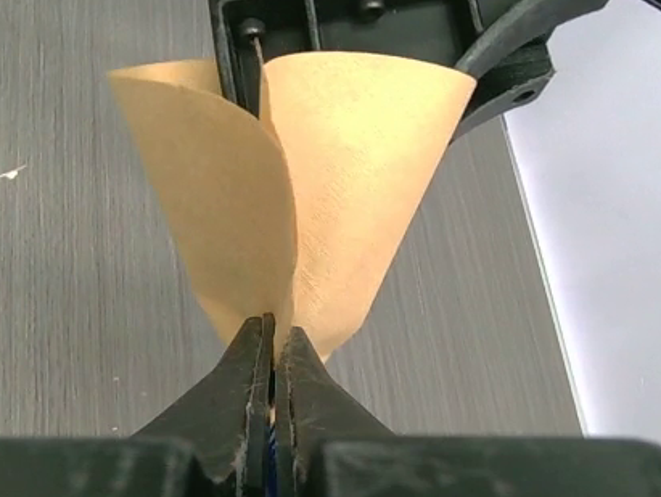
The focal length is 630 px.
Input: camera to the spot at x=184, y=140 distance pls
Output: 5.8 in
Input: distance from camera to the spot at x=451, y=390?
Output: 24.4 in
Input: How much distance separates the camera from the spot at x=193, y=316?
Output: 19.1 in
Input: Estimate how far from the lens the spot at x=603, y=431 is.
Output: 28.7 in
Input: Please tell me whether the spot at x=574, y=388 or the spot at x=52, y=364 is farther from the camera.
Output: the spot at x=574, y=388
Input: At what distance from the camera does the spot at x=2, y=345 appear?
Output: 15.6 in
Input: How far from the spot at x=603, y=431 is the spot at x=574, y=388?
Output: 2.2 in
